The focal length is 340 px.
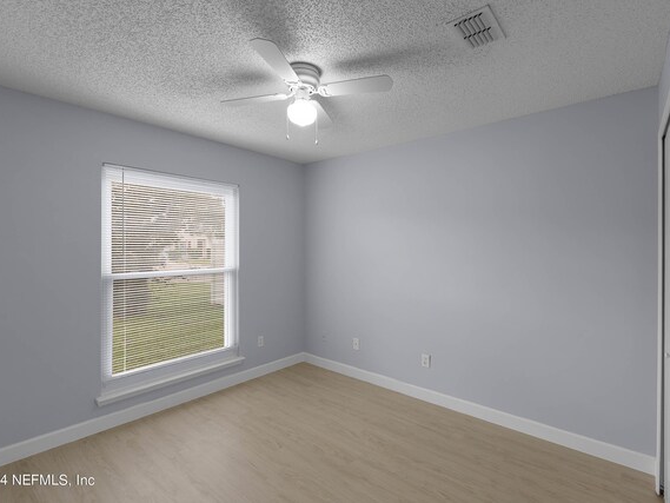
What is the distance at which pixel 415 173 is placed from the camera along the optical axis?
347 cm

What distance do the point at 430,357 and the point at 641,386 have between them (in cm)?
156

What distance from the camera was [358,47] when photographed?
6.18 ft

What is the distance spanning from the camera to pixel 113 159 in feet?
9.55

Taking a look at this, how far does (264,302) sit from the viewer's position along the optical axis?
161 inches

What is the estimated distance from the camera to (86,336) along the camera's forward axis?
2768 mm

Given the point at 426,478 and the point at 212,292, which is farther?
the point at 212,292

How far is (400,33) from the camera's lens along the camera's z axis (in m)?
1.76

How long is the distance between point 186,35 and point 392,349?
10.4ft

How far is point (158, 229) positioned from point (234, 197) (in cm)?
89

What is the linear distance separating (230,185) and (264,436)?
8.16 ft

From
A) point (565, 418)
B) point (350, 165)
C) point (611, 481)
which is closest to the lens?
point (611, 481)

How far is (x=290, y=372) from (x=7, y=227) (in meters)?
2.92

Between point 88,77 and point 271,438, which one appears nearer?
point 88,77

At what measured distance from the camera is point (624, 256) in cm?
234

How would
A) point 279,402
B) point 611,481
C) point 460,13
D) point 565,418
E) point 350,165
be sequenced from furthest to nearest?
point 350,165 → point 279,402 → point 565,418 → point 611,481 → point 460,13

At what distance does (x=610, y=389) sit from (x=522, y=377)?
57 cm

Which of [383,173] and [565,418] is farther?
[383,173]

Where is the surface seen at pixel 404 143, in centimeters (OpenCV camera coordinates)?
(73, -113, 355)

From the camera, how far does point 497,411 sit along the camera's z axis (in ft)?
9.51

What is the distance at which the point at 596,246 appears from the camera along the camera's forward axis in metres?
2.45

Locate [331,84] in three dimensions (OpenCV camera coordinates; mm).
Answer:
(-19, -968, 1976)

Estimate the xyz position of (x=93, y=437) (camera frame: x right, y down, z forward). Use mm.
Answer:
(-1896, 1463, 2721)
